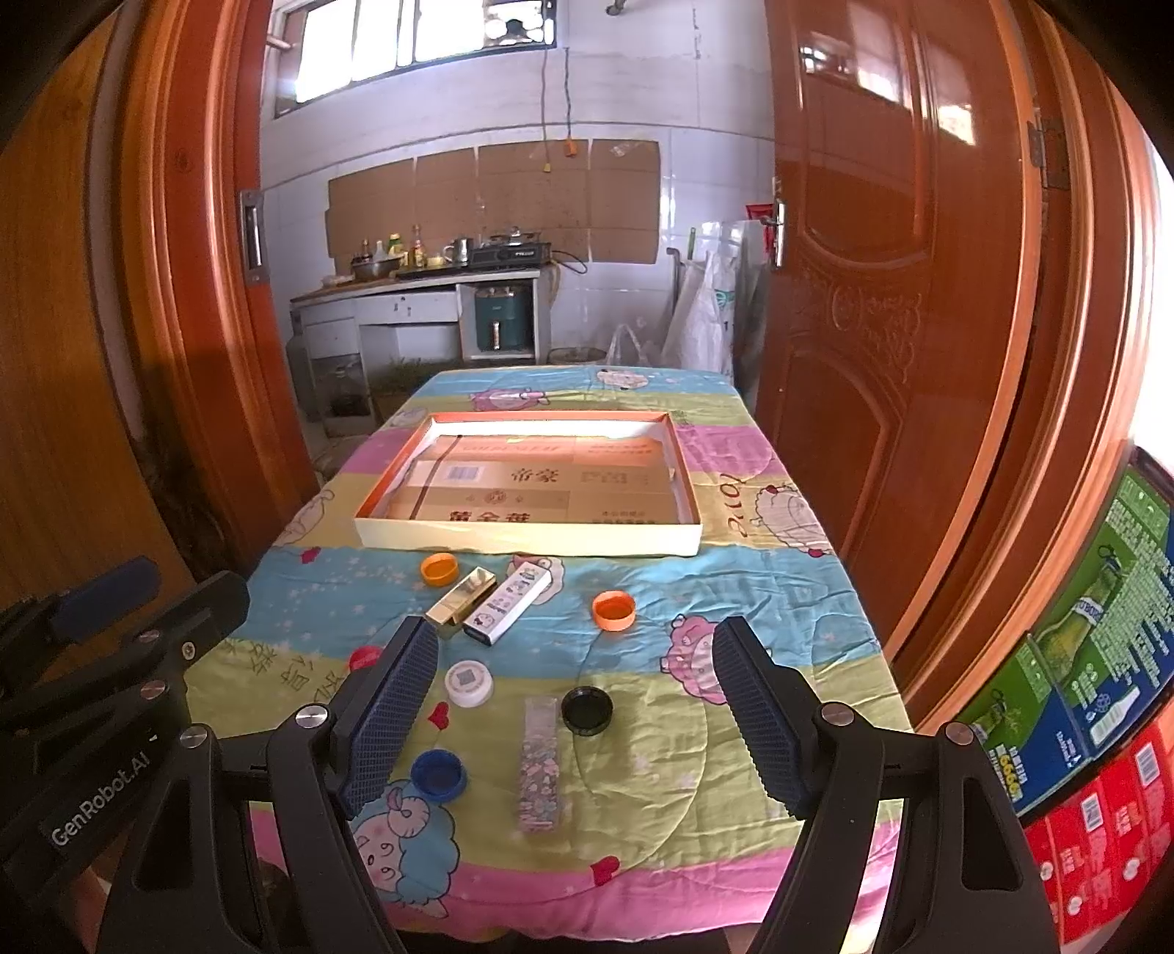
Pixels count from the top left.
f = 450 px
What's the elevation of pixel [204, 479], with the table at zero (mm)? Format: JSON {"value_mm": 93}
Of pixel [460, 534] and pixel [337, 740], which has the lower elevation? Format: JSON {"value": "pixel [460, 534]"}
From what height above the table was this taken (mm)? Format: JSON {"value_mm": 246}
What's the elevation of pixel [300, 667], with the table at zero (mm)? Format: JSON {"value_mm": 0}
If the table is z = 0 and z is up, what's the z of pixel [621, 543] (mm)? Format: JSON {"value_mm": 15}
